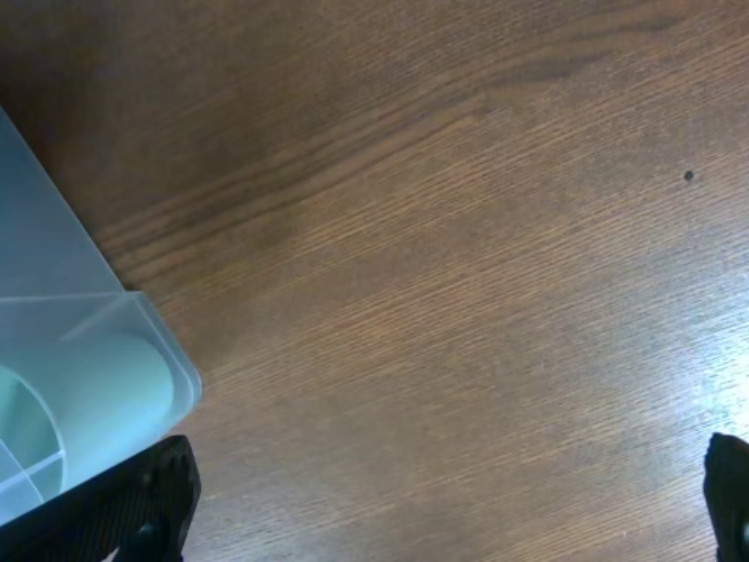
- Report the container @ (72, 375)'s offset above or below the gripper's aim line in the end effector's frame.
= Down 2.3 inches
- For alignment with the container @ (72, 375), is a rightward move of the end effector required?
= No
